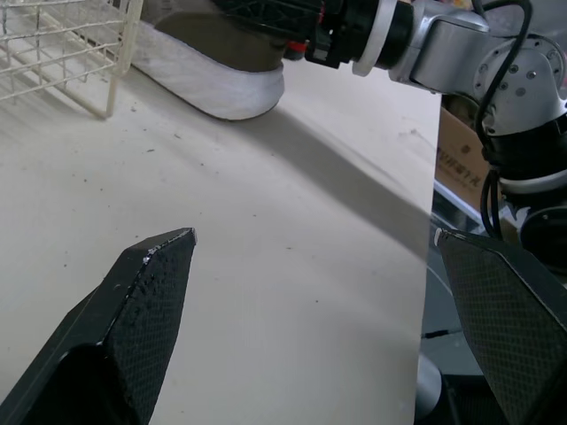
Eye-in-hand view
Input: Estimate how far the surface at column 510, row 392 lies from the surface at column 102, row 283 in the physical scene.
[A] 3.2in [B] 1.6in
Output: [A] 3.2in
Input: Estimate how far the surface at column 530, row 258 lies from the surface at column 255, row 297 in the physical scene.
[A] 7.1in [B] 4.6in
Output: [B] 4.6in
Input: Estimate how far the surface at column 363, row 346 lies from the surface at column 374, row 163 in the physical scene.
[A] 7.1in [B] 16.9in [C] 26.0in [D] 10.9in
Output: [A] 7.1in
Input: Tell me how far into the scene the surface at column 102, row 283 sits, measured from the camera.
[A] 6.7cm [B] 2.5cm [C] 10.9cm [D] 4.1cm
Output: [A] 6.7cm
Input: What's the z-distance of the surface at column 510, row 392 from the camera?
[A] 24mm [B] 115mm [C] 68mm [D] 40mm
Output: [C] 68mm
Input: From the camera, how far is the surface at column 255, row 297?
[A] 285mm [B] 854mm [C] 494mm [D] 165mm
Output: [D] 165mm
